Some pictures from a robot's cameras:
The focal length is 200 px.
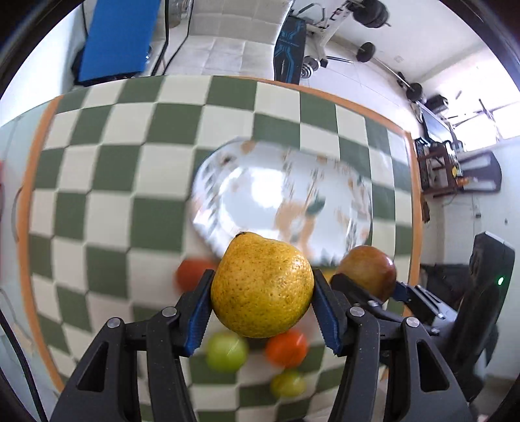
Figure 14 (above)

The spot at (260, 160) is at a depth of 263 mm.
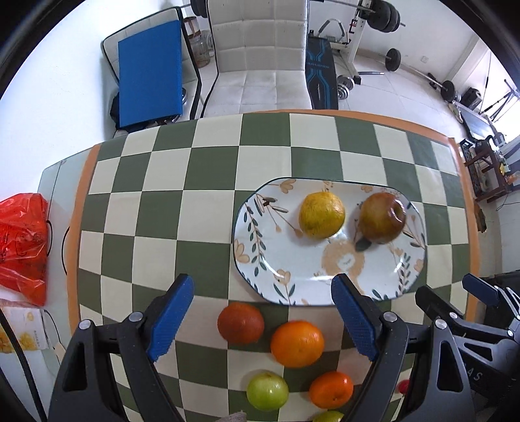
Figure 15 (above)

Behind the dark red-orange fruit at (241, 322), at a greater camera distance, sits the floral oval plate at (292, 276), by 48 mm.
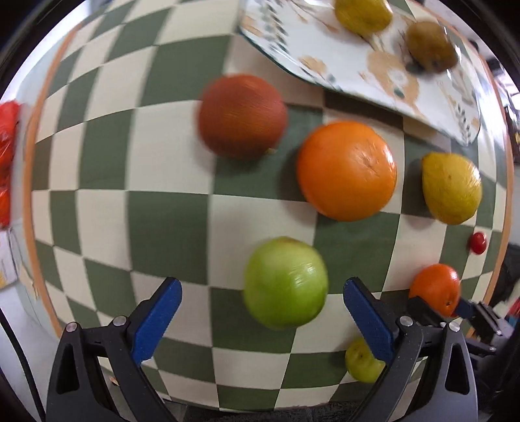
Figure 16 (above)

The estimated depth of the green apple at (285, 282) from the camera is 101 mm.
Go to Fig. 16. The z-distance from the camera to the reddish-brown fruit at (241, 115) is 85 mm.
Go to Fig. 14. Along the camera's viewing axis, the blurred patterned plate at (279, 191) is 274 mm out.
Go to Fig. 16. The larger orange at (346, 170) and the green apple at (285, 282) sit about 65 mm from each other.
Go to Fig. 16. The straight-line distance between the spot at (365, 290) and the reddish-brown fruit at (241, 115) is 106 mm.
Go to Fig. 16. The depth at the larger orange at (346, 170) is 88 mm.
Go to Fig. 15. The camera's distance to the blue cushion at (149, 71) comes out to 519 mm.
